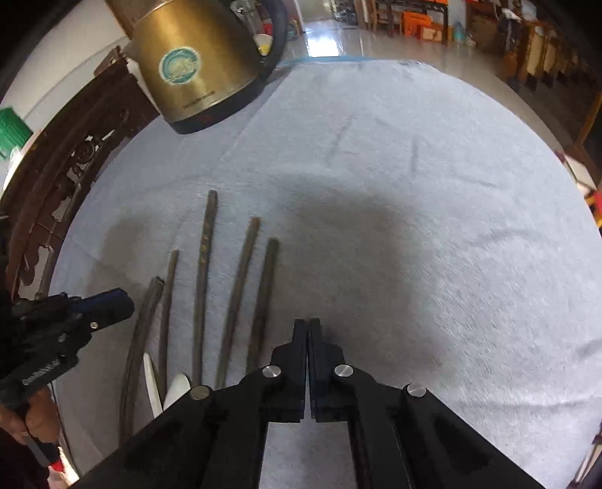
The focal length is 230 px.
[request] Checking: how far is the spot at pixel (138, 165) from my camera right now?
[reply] Roughly 0.236 m
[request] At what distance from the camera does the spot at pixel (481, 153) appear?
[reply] Roughly 0.132 m
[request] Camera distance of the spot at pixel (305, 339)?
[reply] Roughly 0.098 m
